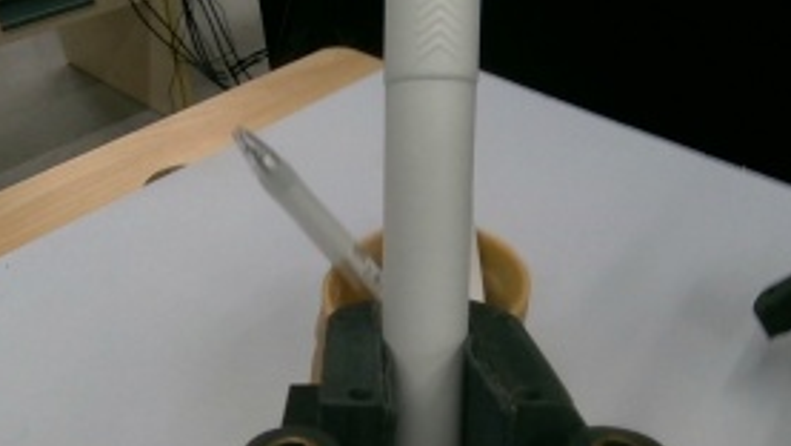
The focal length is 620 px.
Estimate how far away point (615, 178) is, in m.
0.41
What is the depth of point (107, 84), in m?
1.80
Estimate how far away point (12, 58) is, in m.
1.93
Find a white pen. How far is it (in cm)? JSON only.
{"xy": [281, 181], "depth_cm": 19.8}
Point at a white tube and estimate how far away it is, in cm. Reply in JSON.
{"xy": [432, 12], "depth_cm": 8.4}
